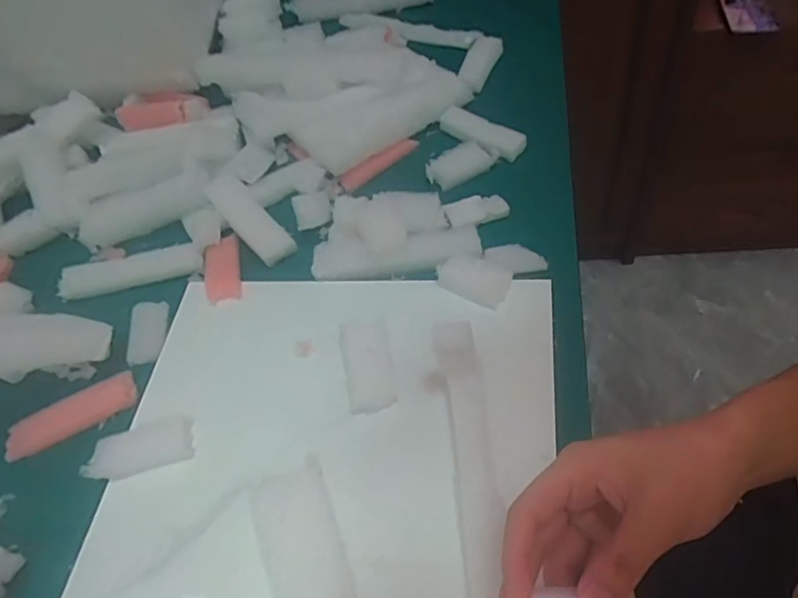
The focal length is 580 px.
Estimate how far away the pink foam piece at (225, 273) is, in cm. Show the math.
Endpoints: (222, 238), (226, 300)
Real size ≈ 5.2 cm
Apparent size = √((226 - 222)² + (300 - 238)²) = 62 px
Distance = focal length × real size / apparent size = 580 × 5.2 / 62 = 48.6 cm
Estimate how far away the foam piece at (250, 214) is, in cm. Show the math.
Endpoints: (213, 179), (284, 258)
Real size ≈ 9.1 cm
Apparent size = √((284 - 213)² + (258 - 179)²) = 106 px
Distance = focal length × real size / apparent size = 580 × 9.1 / 106 = 49.8 cm
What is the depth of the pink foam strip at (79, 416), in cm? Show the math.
Endpoints: (6, 448), (136, 384)
Real size ≈ 10.6 cm
Apparent size = √((136 - 6)² + (448 - 384)²) = 145 px
Distance = focal length × real size / apparent size = 580 × 10.6 / 145 = 42.4 cm
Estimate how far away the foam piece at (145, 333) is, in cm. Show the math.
Endpoints: (150, 301), (143, 364)
Real size ≈ 5.1 cm
Apparent size = √((150 - 143)² + (364 - 301)²) = 63 px
Distance = focal length × real size / apparent size = 580 × 5.1 / 63 = 47.0 cm
